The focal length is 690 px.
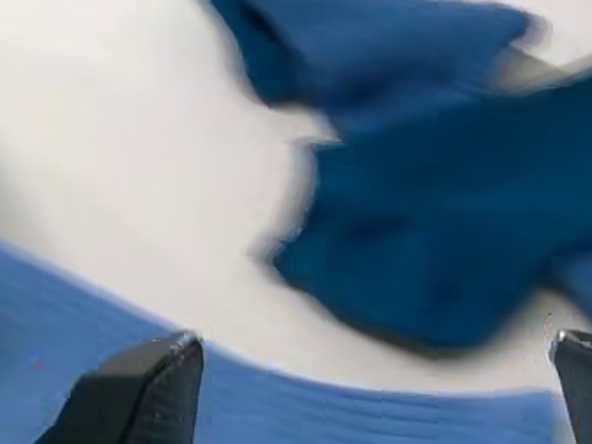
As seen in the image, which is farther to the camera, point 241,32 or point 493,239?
point 241,32

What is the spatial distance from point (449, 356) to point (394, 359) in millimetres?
15

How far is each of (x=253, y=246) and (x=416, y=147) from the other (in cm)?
6.5

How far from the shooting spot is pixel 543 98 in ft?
0.800

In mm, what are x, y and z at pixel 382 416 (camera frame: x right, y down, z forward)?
(21, 47, 163)

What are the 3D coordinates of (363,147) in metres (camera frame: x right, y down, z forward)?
(0.023, -0.025, 0.238)

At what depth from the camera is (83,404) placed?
7.4 centimetres

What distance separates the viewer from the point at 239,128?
0.883ft

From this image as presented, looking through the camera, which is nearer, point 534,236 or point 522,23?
point 534,236

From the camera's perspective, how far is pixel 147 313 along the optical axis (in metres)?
0.210

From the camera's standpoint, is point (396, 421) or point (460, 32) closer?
point (396, 421)

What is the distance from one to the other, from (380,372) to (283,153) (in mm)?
101

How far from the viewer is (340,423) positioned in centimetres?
16.1

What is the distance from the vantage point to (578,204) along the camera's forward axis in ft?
0.678

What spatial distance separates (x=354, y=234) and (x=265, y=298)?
0.110ft

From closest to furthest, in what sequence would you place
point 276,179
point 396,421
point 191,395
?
point 191,395
point 396,421
point 276,179

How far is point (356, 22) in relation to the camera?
25.7cm

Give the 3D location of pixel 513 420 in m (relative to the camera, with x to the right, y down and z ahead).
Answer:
(0.053, 0.048, 0.161)

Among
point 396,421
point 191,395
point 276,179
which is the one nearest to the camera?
point 191,395

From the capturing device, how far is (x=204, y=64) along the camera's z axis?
303 mm

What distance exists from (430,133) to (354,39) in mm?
46

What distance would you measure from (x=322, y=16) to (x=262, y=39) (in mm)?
40

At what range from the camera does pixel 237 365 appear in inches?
7.00
